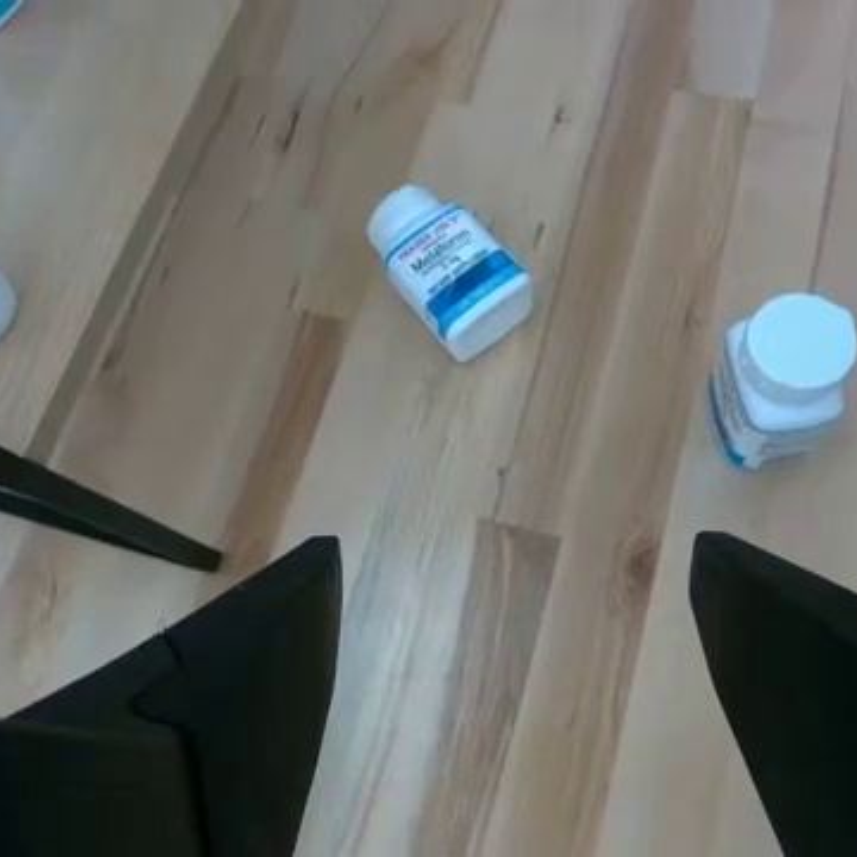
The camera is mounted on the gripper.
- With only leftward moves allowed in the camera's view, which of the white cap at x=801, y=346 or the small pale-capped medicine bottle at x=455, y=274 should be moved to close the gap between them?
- the white cap
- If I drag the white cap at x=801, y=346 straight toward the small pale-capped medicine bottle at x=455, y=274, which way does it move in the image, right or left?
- left
